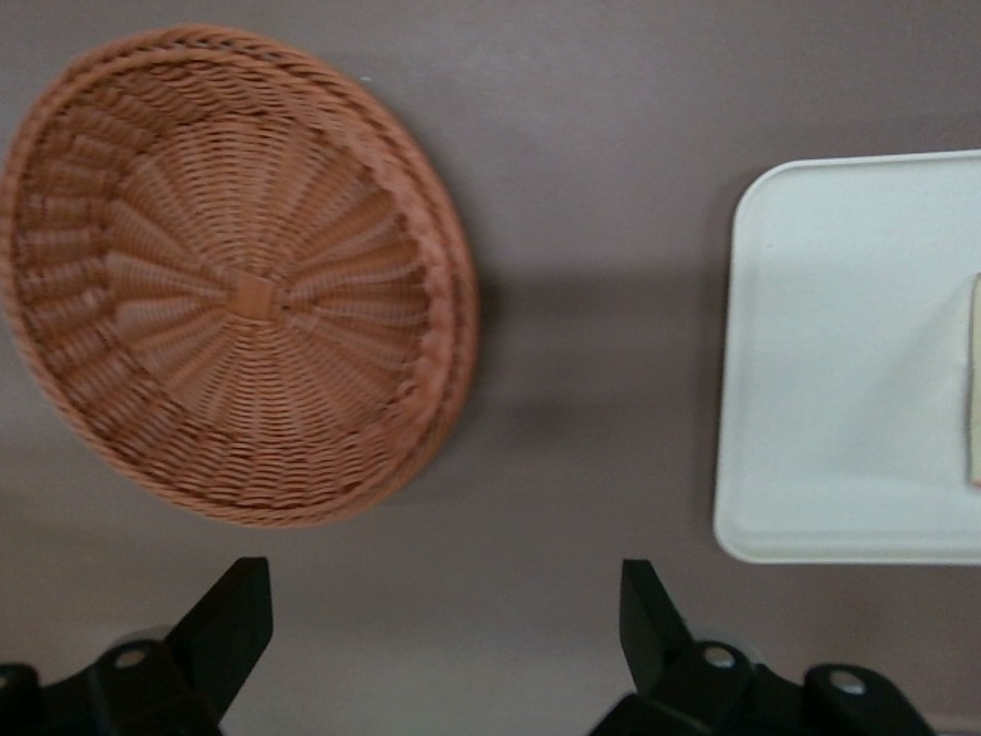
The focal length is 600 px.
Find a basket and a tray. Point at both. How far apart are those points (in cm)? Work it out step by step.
Basket: pixel (230, 292), depth ≈ 39.1 cm
Tray: pixel (842, 353), depth ≈ 37.1 cm
Offset in the image plane ≈ 39.5 cm
Depth offset = 39.1 − 37.1 = 2.0 cm
Total distance = √(offset in the image plane² + depth offset²) = √(39.5² + 2.0²) = 39.6 cm
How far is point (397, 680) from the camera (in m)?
0.498
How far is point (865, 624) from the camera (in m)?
0.434
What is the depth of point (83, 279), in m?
0.384
